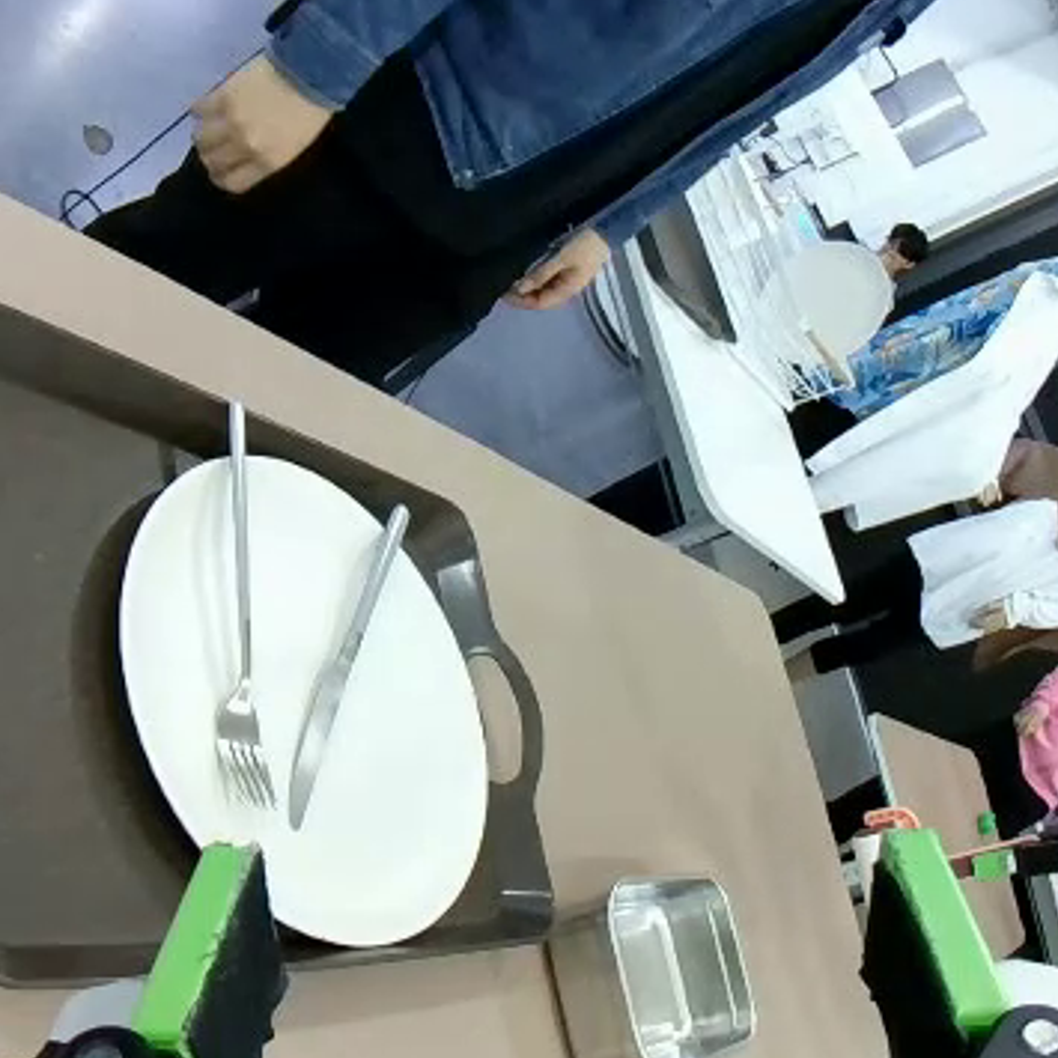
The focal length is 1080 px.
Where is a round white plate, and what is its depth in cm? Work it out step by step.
Location: (377, 859)
Edges: (188, 472), (417, 931)
Apparent span = √((417 − 188)² + (931 − 472)²) = 513 px
Actual span ≈ 25.1 cm
Depth = focal length × actual span ÷ apparent span = 1080 × 25.1 ÷ 513 = 52.8 cm
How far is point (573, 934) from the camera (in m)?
0.626
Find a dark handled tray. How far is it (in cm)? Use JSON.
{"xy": [61, 853], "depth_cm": 38.4}
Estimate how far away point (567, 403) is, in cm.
324.3
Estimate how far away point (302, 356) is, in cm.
65.6
